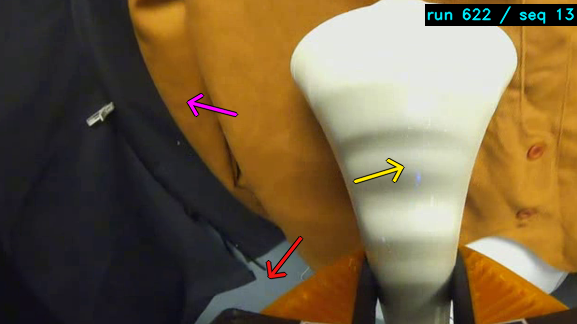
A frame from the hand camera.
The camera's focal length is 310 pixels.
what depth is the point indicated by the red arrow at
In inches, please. about 54.7 inches
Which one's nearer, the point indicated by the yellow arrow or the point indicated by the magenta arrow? the point indicated by the yellow arrow
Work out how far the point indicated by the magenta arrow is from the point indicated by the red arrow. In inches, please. about 53.1 inches
